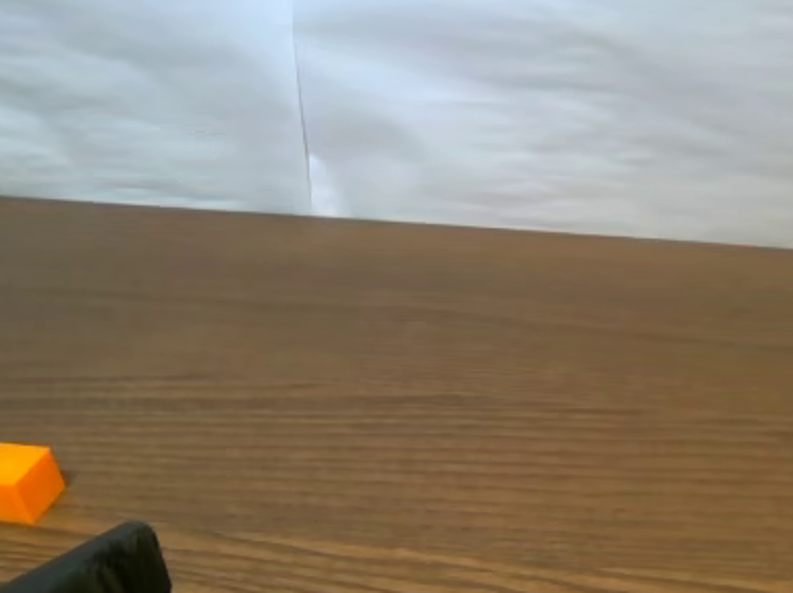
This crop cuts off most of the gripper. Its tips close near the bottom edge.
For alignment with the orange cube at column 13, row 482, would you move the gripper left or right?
Left
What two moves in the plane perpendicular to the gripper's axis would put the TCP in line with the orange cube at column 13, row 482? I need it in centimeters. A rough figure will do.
Left by 22 cm / down by 12 cm
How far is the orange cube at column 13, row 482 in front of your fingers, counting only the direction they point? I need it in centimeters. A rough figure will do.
17 cm
